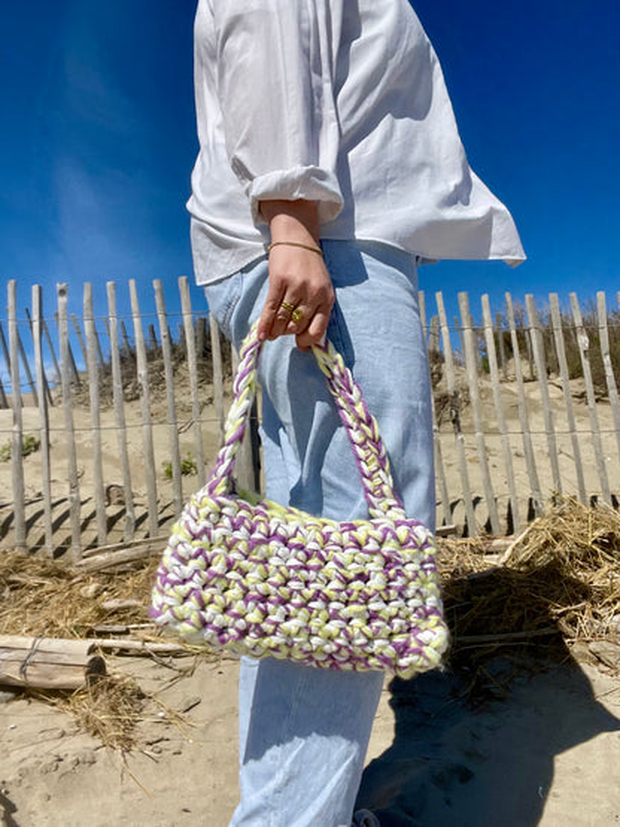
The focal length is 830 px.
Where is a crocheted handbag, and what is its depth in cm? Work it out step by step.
Pixel: (304, 561)
Edge pixels: (203, 489), (441, 653)
Span in pixels = sqrt((441 - 203)^2 + (653 - 489)^2) = 289 px
Actual span ≈ 32.0 cm
Distance = focal length * actual span / span in pixels = 830 * 32.0 / 289 = 91.9 cm
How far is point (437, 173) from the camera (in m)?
1.05
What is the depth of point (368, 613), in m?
0.92
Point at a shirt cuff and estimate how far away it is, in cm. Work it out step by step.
Pixel: (297, 191)
Edge pixels: (246, 189), (340, 192)
Span in pixels = sqrt((340 - 246)^2 + (192 - 189)^2) = 94 px
Actual span ≈ 10.3 cm
Distance = focal length * actual span / span in pixels = 830 * 10.3 / 94 = 90.9 cm
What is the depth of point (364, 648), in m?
0.92
